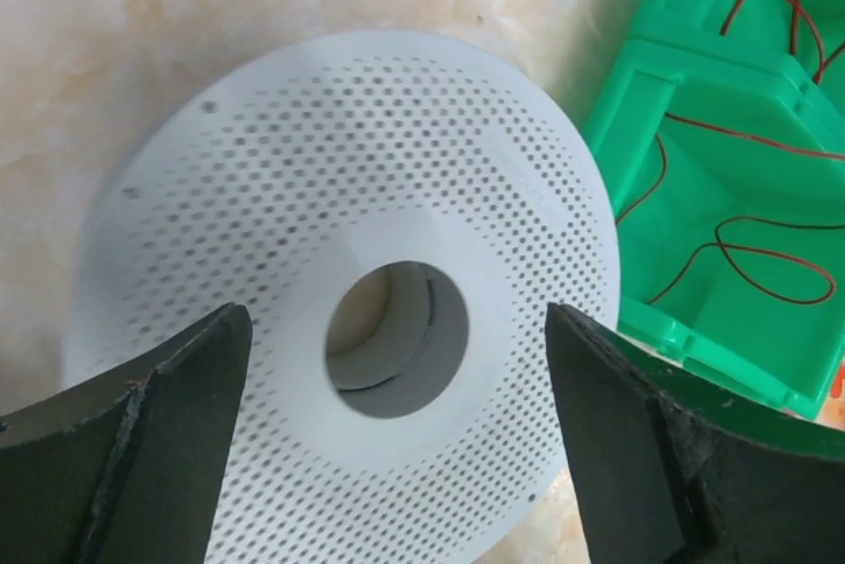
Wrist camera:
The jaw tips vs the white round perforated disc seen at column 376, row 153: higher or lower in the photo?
Lower.
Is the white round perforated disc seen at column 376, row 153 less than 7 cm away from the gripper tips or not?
Yes.
